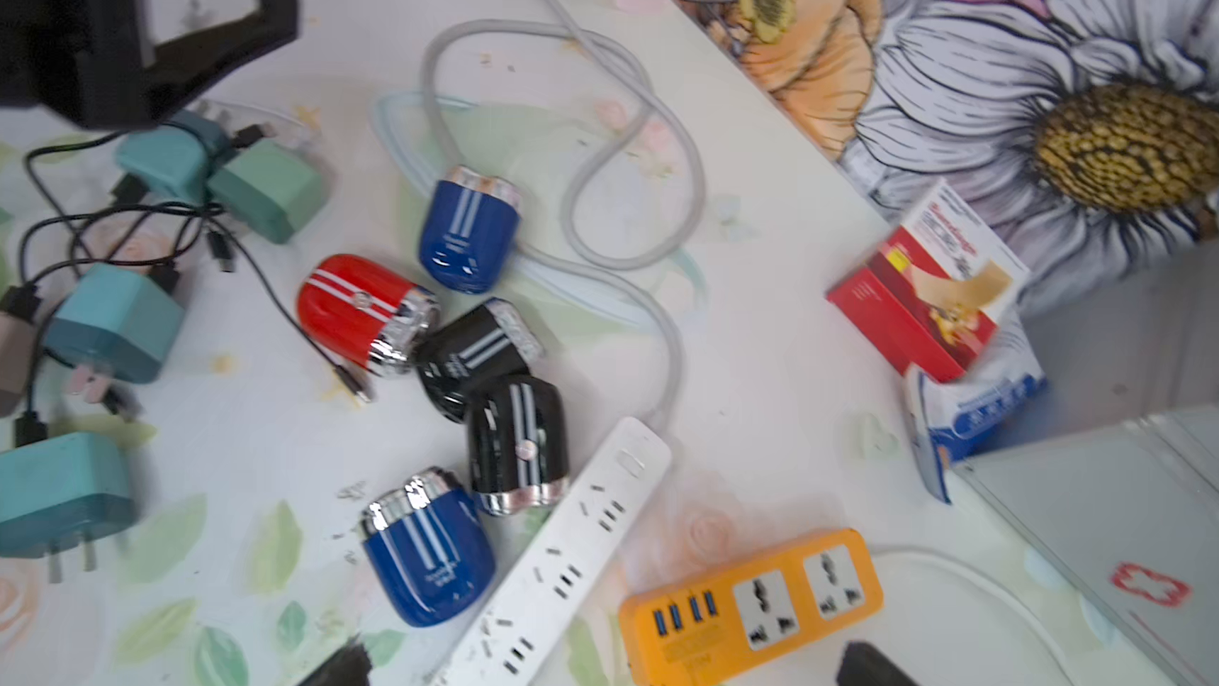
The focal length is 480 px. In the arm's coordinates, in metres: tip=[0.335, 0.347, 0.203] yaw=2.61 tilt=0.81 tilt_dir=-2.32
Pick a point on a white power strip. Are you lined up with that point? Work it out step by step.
White power strip: pixel (538, 597)
Where the gripper would land, going straight down: (535, 601)
Error right in the image: about 0.003 m
Error up in the image: about 0.002 m
Image right, in the arm's axes = (cos(yaw), sin(yaw)) = (cos(2.61), sin(2.61)) = (-0.862, 0.507)
Image up, in the arm's axes = (-sin(yaw), cos(yaw)) = (-0.507, -0.862)
Move = error right * image right + error up * image up = 0.003 * (-0.862, 0.507) + 0.002 * (-0.507, -0.862) = (-0.004, 0.000) m
Target = tip + move = (0.335, 0.347) + (-0.004, 0.000) = (0.331, 0.347) m
Distance to move = sqrt((-0.004)^2 + 0.000^2) = 0.004 m
Lined up (within 0.02 m)? 0.004 < 0.02, so yes
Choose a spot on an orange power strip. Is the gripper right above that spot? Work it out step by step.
Orange power strip: pixel (752, 608)
Where the gripper would land, going straight down: (535, 601)
Error right in the image: about 0.124 m
Error up in the image: about -0.004 m
Image right, in the arm's axes = (cos(yaw), sin(yaw)) = (cos(2.61), sin(2.61)) = (-0.862, 0.507)
Image up, in the arm's axes = (-sin(yaw), cos(yaw)) = (-0.507, -0.862)
Move = error right * image right + error up * image up = 0.124 * (-0.862, 0.507) + (-0.004) * (-0.507, -0.862) = (-0.105, 0.066) m
Target = tip + move = (0.335, 0.347) + (-0.105, 0.066) = (0.230, 0.413) m
Distance to move = sqrt((-0.105)^2 + 0.066^2) = 0.124 m
Lined up (within 0.02 m)? 0.124 >= 0.02, so no
